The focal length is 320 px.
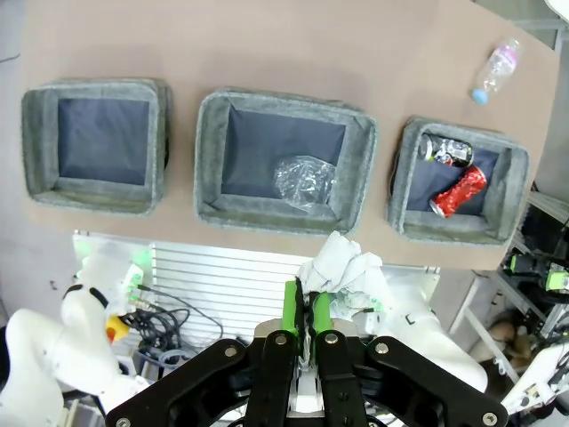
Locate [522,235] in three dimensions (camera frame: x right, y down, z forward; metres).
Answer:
(1.412, 0.098, 1.577)

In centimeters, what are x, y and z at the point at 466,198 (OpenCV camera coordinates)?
(36.7, -4.1, 59.2)

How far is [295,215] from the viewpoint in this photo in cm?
61.5

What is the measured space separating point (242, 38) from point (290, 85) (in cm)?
11.9

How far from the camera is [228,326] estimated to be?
92.0 cm

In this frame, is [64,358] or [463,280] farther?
[463,280]

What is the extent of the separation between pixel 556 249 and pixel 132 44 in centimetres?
216.2

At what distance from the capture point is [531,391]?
1.348 metres

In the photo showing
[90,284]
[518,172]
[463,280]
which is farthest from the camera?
[463,280]

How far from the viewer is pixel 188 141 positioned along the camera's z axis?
0.553 meters

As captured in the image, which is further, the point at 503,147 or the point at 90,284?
the point at 90,284

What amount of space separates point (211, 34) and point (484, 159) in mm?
600

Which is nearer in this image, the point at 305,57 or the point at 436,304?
the point at 305,57

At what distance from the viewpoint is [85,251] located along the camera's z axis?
76.6 cm

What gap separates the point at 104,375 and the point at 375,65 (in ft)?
2.543

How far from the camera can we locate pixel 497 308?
6.859 ft

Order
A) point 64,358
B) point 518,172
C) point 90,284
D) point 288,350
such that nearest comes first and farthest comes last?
point 288,350, point 64,358, point 518,172, point 90,284

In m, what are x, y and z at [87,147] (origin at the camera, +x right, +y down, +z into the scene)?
(-0.386, -0.138, 0.529)

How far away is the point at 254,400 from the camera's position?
0.262 feet

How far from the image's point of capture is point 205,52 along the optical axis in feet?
1.603

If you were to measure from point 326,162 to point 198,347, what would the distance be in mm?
733

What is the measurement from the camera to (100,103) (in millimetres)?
497

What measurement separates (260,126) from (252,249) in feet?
0.821
